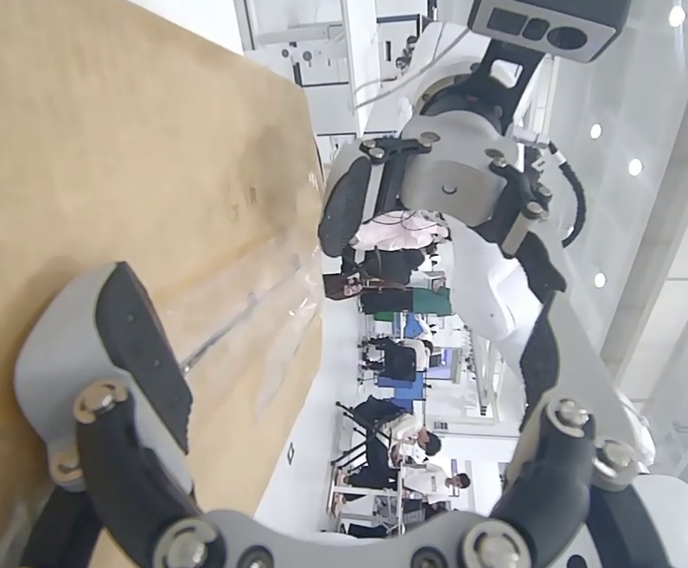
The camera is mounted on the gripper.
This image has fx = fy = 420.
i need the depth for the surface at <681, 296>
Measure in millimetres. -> 6113 millimetres
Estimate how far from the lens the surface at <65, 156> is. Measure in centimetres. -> 10.4 centimetres
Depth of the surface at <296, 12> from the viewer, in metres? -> 2.932 metres
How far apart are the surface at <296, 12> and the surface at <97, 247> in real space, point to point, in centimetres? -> 345.0 centimetres
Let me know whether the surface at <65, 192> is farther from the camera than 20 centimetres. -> no
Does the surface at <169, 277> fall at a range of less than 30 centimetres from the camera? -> yes
